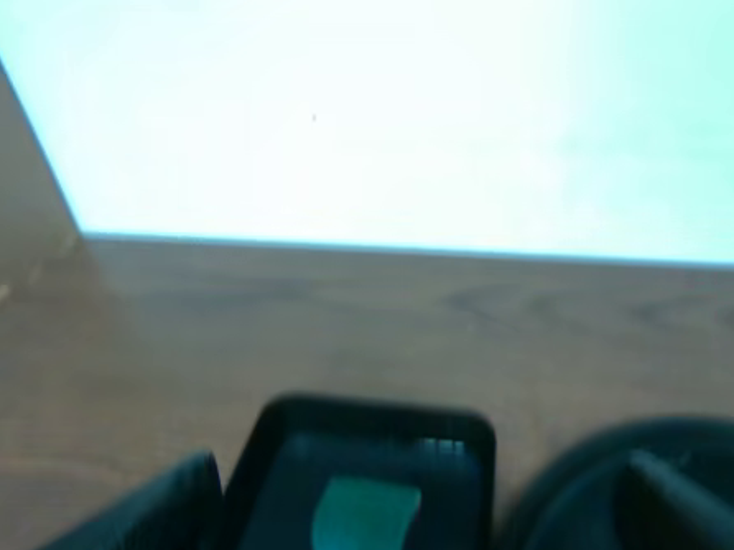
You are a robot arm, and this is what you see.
* **tool tip to the green sponge along axis (cm):** 19.1
* **TCP lateral offset to the green sponge (cm; positive means right):** -3.5
